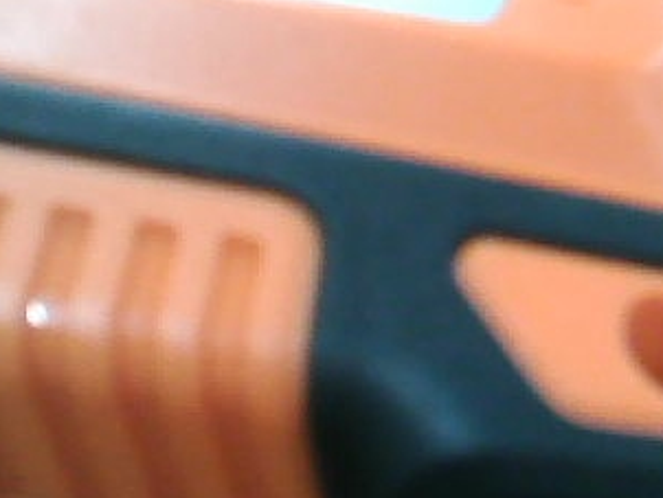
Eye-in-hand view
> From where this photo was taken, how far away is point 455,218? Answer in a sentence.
Point 455,218 lies at roughly 0.061 m from the camera.
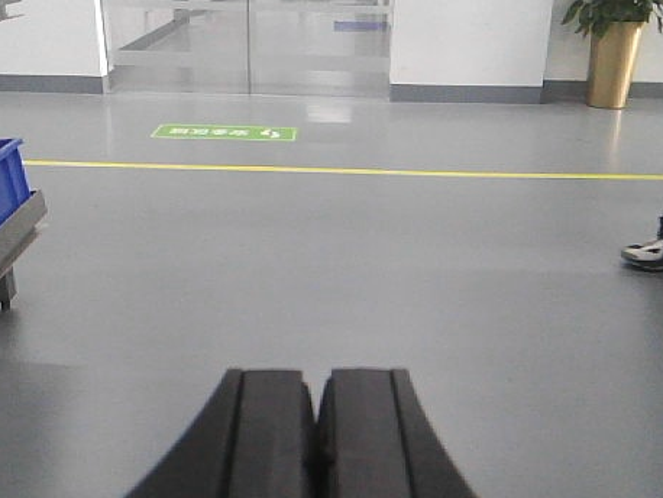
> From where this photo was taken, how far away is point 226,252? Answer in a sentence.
Point 226,252 lies at roughly 2.307 m from the camera.
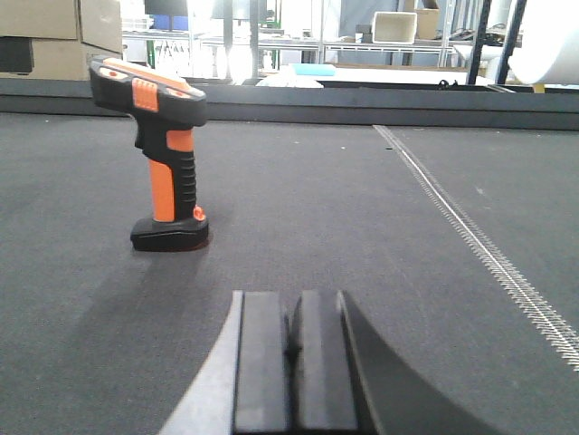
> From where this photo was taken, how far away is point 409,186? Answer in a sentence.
Point 409,186 lies at roughly 0.670 m from the camera.
